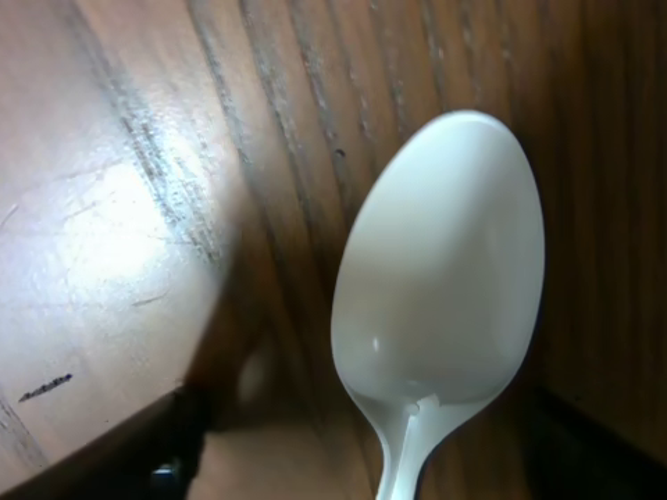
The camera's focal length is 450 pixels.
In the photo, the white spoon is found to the right of the gripper.
